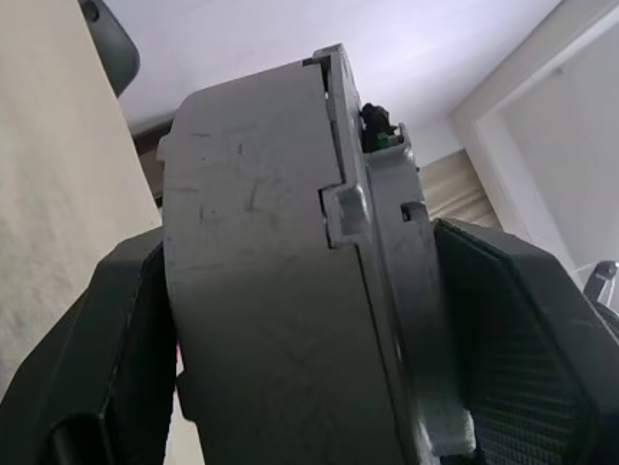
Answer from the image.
Can you tell how far the point at (389, 457) is from the camera in inches?
Answer: 3.1
Can you tell how far the point at (376, 131) is from the camera in inches?
Answer: 3.9
Can you tell how far the point at (374, 264) is from the camera in inches?
Answer: 3.1
Can you tell how far the point at (258, 366) is from the camera in inches?
Answer: 3.1
Can you tell how far the point at (361, 139) is from the camera in inches?
Answer: 3.9
